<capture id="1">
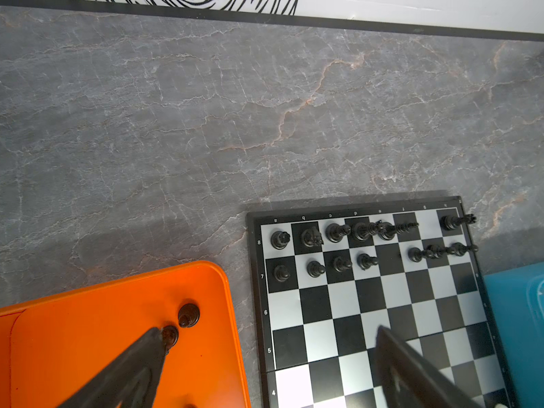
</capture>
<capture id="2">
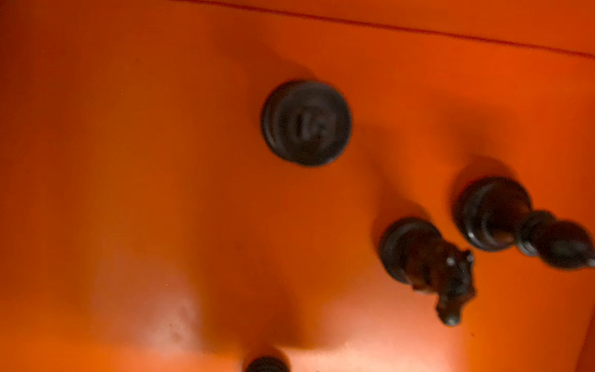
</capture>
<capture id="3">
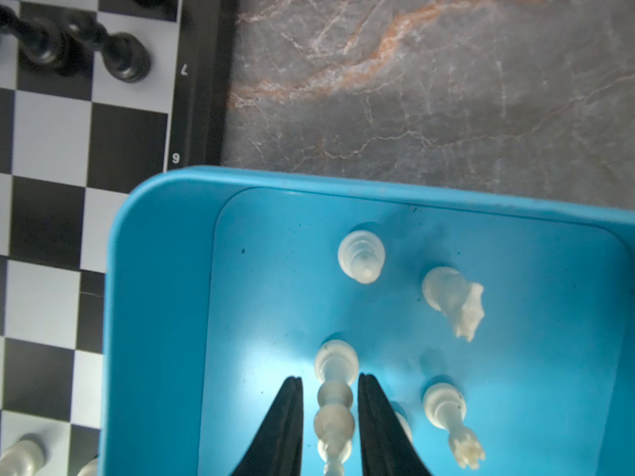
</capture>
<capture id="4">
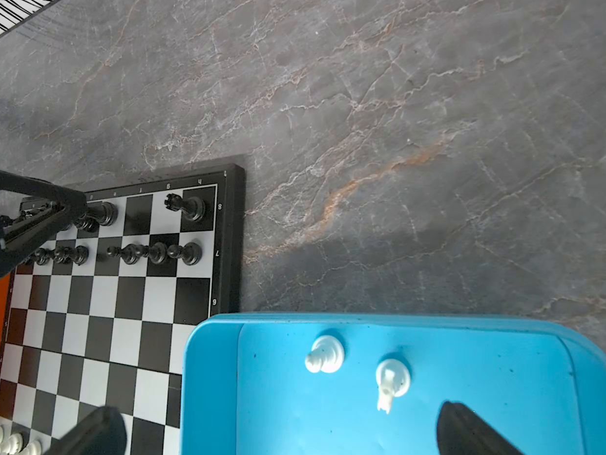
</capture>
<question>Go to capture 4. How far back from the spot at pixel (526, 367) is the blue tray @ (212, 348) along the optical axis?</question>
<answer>0.028 m</answer>
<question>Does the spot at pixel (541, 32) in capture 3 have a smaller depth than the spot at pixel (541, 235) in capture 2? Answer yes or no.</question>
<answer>No</answer>
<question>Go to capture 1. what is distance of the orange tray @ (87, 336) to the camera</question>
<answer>0.200 m</answer>
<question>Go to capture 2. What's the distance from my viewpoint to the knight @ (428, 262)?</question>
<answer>0.081 m</answer>
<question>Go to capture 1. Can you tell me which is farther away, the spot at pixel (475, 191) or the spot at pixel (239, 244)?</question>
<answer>The spot at pixel (475, 191)</answer>
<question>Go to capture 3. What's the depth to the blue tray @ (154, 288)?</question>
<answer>0.084 m</answer>
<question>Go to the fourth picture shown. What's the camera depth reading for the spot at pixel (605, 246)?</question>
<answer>0.165 m</answer>
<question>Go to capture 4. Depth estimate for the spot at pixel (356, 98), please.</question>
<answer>0.225 m</answer>
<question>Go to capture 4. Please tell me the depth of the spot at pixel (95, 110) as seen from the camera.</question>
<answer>0.337 m</answer>
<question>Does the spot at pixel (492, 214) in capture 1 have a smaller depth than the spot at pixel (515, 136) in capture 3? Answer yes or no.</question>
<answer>No</answer>
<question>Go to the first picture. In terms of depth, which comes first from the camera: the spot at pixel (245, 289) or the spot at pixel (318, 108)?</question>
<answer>The spot at pixel (245, 289)</answer>
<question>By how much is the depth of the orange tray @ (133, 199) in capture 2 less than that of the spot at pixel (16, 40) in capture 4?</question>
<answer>0.337 m</answer>
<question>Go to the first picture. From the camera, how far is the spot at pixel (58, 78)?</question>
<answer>0.251 m</answer>
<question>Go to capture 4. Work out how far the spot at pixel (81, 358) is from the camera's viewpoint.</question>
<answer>0.262 m</answer>
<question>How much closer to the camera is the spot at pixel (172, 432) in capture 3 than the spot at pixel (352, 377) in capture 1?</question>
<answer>0.117 m</answer>
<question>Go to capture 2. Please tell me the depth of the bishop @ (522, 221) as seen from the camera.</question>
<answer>0.082 m</answer>
